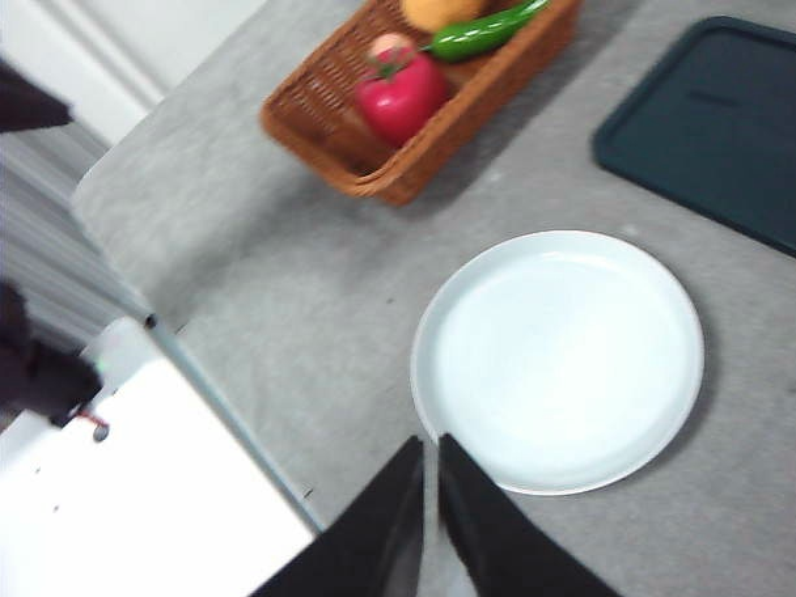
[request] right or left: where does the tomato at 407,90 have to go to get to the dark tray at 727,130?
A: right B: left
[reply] A
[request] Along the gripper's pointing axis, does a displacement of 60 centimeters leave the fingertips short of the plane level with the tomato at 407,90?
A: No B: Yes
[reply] A
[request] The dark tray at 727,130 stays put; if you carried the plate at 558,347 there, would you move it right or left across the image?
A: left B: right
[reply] B
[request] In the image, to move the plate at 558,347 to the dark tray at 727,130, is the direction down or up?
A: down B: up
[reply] B
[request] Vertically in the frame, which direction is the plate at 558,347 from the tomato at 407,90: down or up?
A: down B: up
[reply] A
